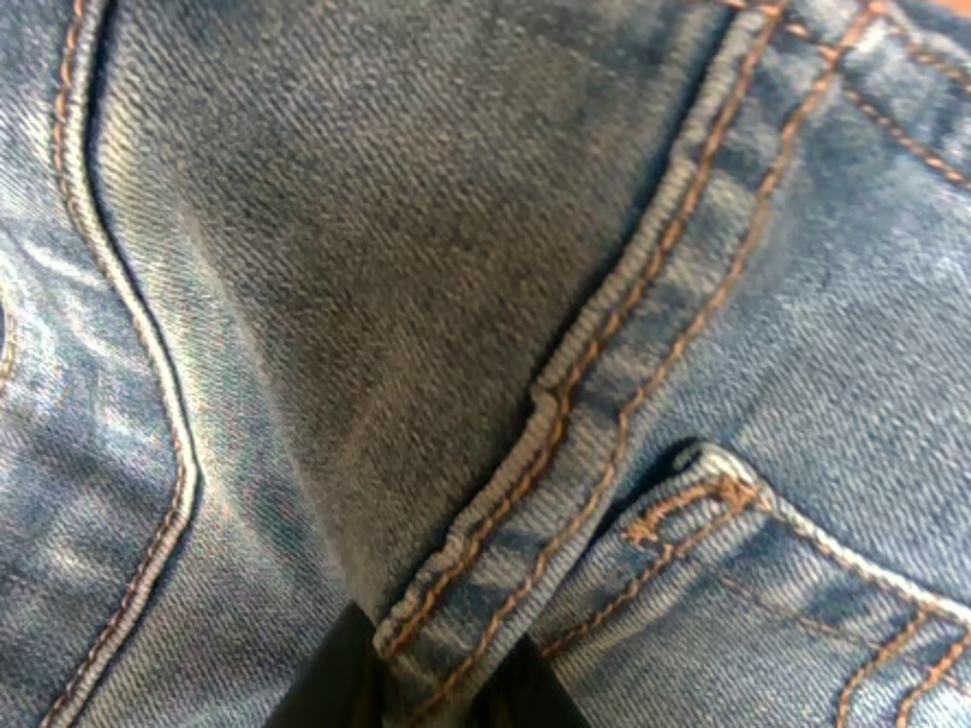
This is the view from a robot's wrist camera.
Compute the up-down displacement of the pocket at (762, 659) from the gripper's pointing axis in the gripper's frame. [centimetres] Round it. Tell me briefly. -> That's 2 cm down, gripper frame.
What's the sideways correction so the jaws line up with the pocket at (762, 659) in centimetres? Round it. Tell me briefly. -> Should be 6 cm right.
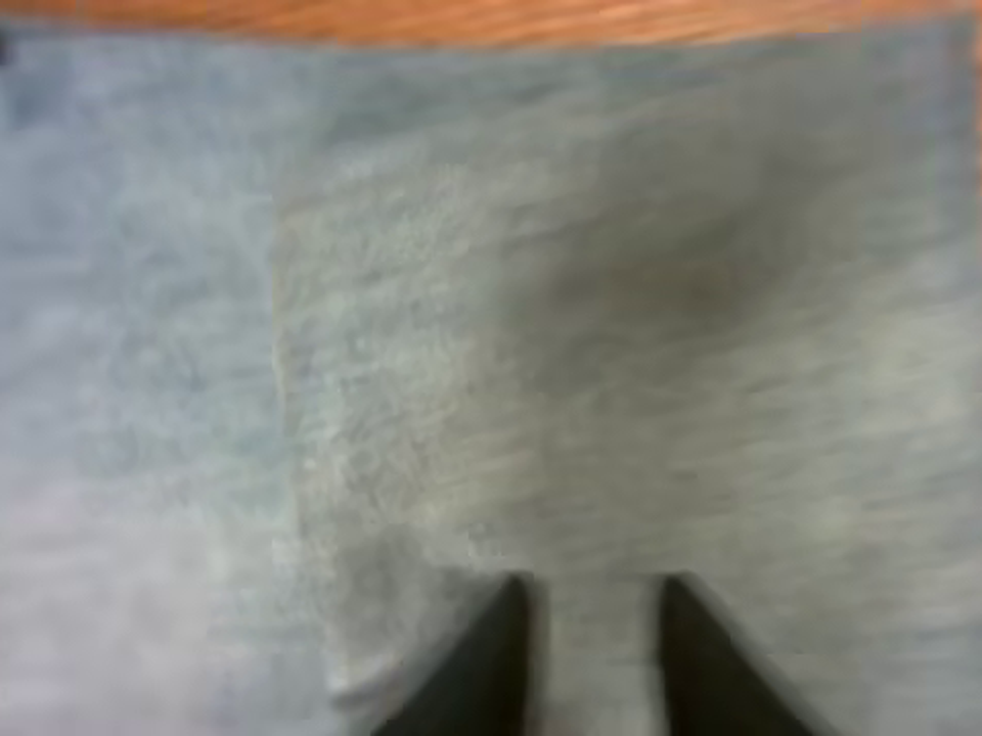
What's the sideways correction so the jaws line up with the grey cloth at (424, 319) in centimetres? Round it. Tell me briefly. -> Should be 5 cm left.
